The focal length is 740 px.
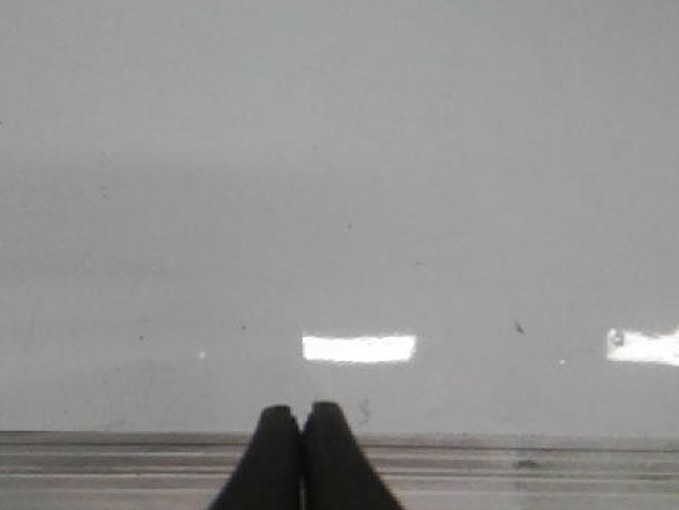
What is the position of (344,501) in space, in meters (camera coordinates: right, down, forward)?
(0.000, 0.027, 0.083)

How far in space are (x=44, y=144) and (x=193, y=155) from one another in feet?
0.106

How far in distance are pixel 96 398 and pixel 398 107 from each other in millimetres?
93

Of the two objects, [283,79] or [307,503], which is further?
[283,79]

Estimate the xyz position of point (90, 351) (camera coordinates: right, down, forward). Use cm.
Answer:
(-5.4, 2.1, 15.9)

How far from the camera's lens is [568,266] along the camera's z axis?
17.1 cm

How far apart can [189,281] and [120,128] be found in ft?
0.121

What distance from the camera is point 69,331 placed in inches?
6.25

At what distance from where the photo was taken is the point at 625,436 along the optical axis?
16.9cm

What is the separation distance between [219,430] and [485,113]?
0.092m

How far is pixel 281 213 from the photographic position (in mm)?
165

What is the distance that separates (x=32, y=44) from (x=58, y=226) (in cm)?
4.0

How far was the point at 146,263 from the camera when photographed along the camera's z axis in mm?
161

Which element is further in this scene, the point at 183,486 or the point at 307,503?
the point at 183,486

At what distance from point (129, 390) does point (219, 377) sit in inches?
0.77

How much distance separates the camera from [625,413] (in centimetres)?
17.1

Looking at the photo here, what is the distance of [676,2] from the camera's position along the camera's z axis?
176mm

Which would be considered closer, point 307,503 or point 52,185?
point 307,503

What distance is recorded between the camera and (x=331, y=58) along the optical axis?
16.7cm

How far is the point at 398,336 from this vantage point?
0.166 metres

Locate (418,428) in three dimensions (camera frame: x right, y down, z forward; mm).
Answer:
(17, 38, 165)
